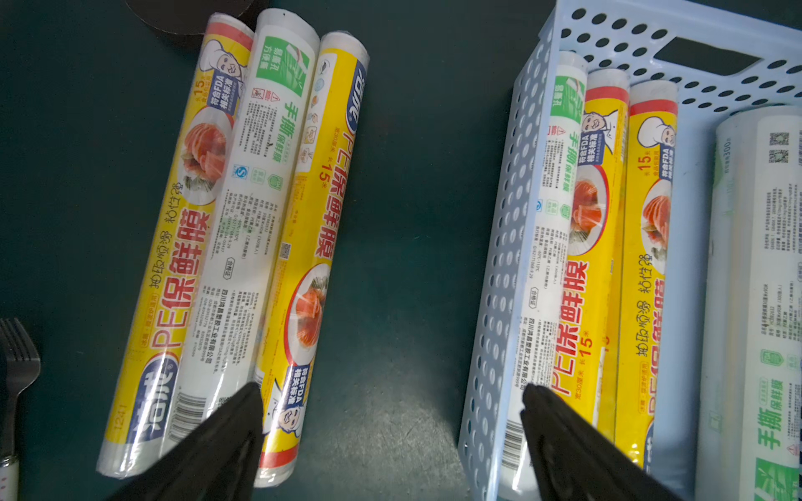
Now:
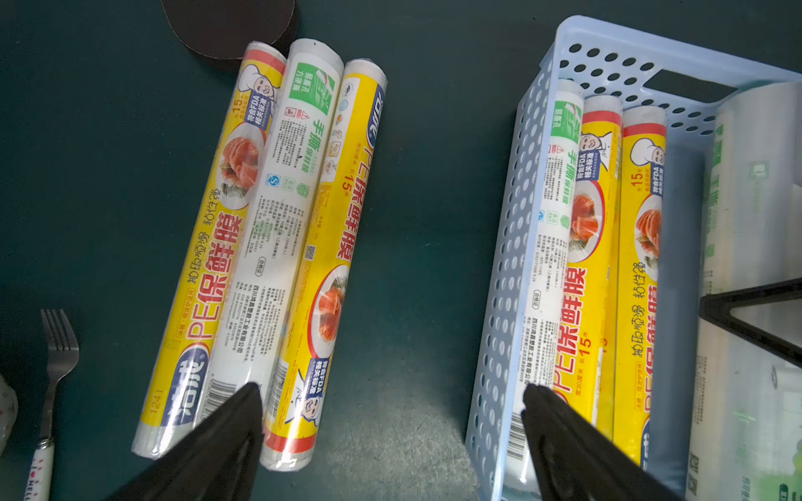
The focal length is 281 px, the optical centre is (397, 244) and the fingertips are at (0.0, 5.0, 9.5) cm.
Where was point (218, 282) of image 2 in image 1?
[185, 285]
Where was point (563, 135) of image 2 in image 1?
[564, 115]
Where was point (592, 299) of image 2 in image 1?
[594, 295]
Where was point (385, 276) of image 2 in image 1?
[371, 273]
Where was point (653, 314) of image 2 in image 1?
[659, 310]
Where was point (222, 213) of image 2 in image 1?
[186, 209]
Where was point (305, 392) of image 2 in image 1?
[282, 402]
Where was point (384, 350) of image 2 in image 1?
[371, 352]
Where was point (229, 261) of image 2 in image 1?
[196, 262]
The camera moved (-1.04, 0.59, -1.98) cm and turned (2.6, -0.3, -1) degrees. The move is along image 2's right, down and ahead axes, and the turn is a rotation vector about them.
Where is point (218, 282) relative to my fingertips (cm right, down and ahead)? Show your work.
In image 1: (185, 285)
Lens distortion: small
Corrected for the turn = (185, 285) rotated by (-2.6, 0.3, 1) degrees = (185, 294)
Disparity in x = 185 - 218 = -33 px
Pixels from centre = 185 - 397 = -212 px
Depth = (focal length * move right - pixels from centre * move ahead) / disparity = (281 * (-1.04) - (-212) * (-1.98)) / (-33) = (-292.24 - 419.76) / (-33) = -712 / (-33) = 21.6 cm
Right of the camera = (x - centre x) * depth / focal length = (218 - 397) * 21.6 / 281 = -13.8 cm
Down from the camera = (y - centre y) * depth / focal length = (282 - 244) * 21.6 / 281 = 2.9 cm
From the fingertips = (right, down, depth) - fingertips = (-13.8, 2.9, 21.6) - (0.0, 5.0, 9.5) = (-13.8, -2.1, 12.1) cm
Would the fingertips close on that exact spot? no
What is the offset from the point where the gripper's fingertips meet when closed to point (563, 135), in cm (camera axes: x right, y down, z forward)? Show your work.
In image 1: (564, 115)
Lens distortion: small
Corrected for the turn = (564, 115) rotated by (-2.6, 0.3, 1) degrees = (565, 133)
Disparity in x = 565 - 563 = 2 px, too small to triangulate
Depth by eye ≈ 22.4 cm
Right of the camera ≈ 13.3 cm
Down from the camera ≈ -8.1 cm
From the fingertips = (right, down, depth) - fingertips = (13.3, -8.1, 22.4) - (0.0, 5.0, 9.5) = (13.3, -13.1, 12.9) cm
Would the fingertips close on that exact spot? no
